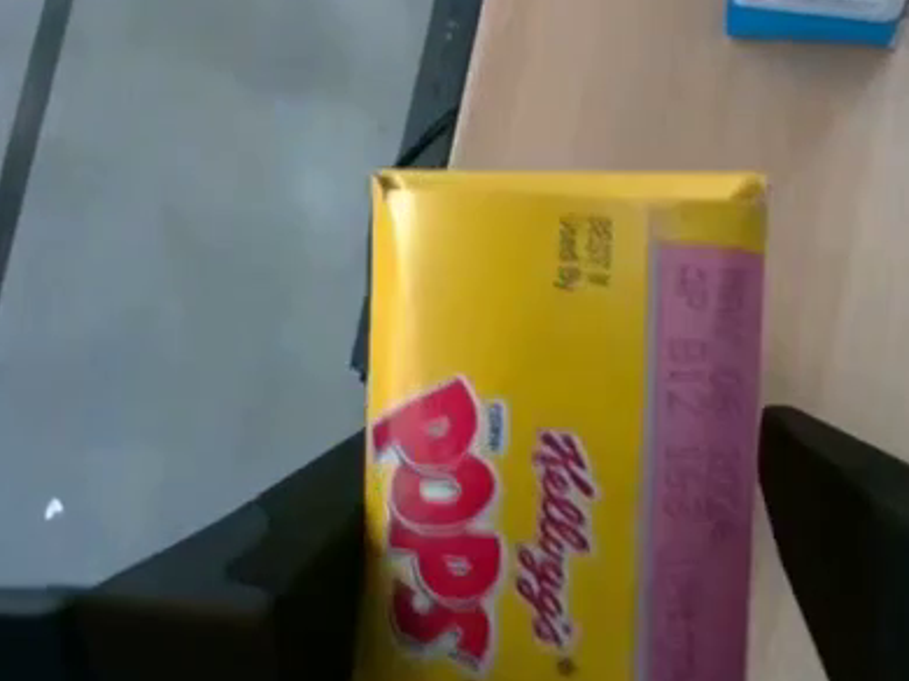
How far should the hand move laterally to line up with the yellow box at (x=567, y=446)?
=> That's 0.7 centimetres to the left.
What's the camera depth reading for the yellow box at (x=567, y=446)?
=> Its depth is about 6.8 centimetres.
